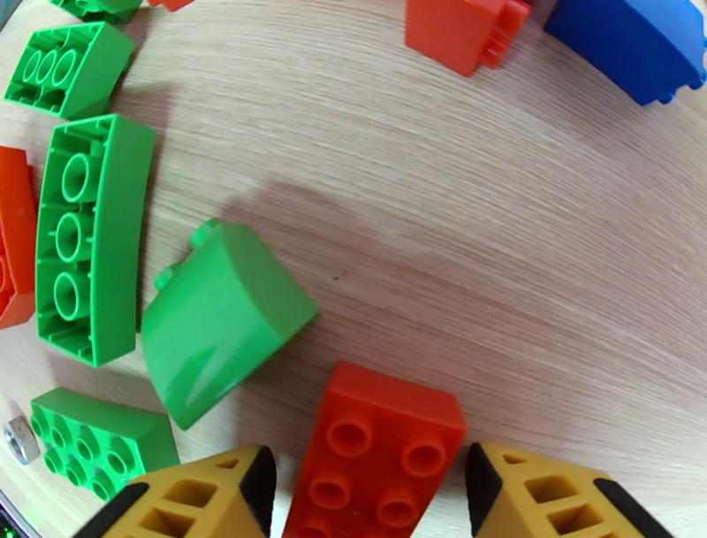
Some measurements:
**Question:** Tell me how far into the scene the green sloped brick seen at column 216, row 328 sits, measured from the camera. Round it.
**Answer:** ~6 cm.

**Question:** Quick check: how far is the green sloped brick seen at column 216, row 328 from point column 361, row 276? Round it.
**Answer:** ~4 cm.

**Question:** So how far away from us is point column 551, row 80 in this picture? Round it.
**Answer:** ~8 cm.

